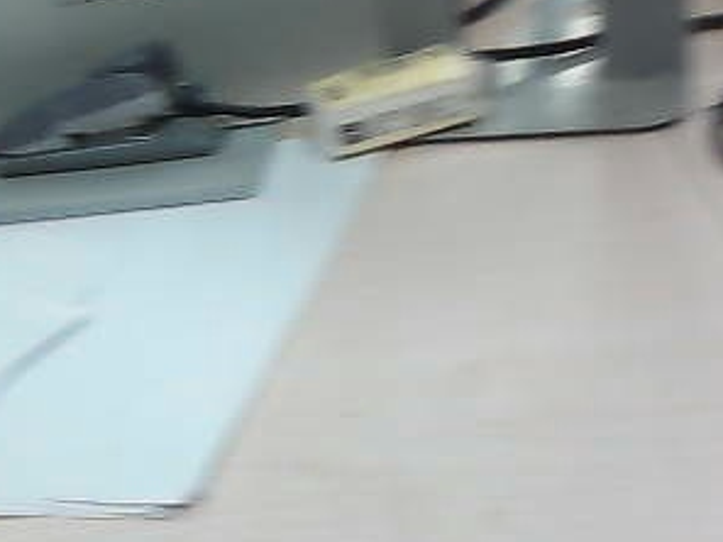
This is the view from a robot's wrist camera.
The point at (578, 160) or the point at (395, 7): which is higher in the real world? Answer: the point at (395, 7)
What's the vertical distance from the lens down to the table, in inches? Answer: 8.7 in
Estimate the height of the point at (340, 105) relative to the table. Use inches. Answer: 1.1 in
